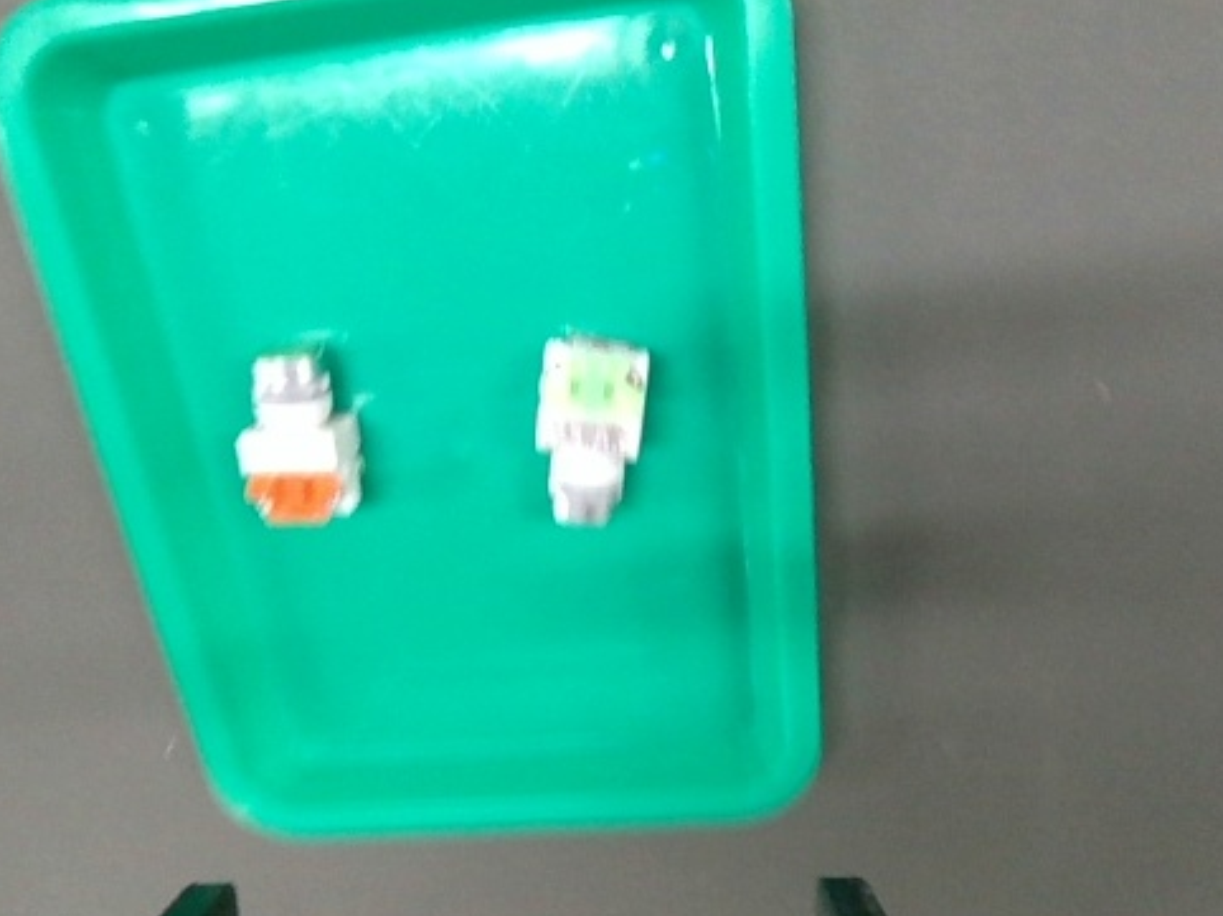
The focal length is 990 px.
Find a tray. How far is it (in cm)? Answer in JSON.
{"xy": [488, 691], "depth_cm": 43.3}
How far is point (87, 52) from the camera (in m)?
0.325
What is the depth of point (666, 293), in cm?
35.7
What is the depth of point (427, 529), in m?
0.405
